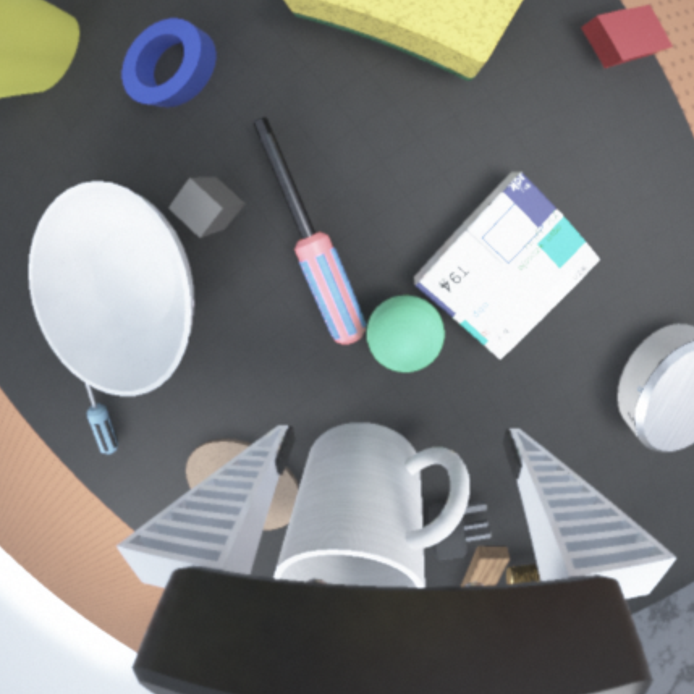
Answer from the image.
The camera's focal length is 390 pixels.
The z-distance from the camera to the ball at pixel <405, 334> is 0.183 m.
The scene depth at the bowl at pixel <112, 288> is 0.230 m.
The distance between the lens and the plug at pixel <457, 537> is 0.237 m.
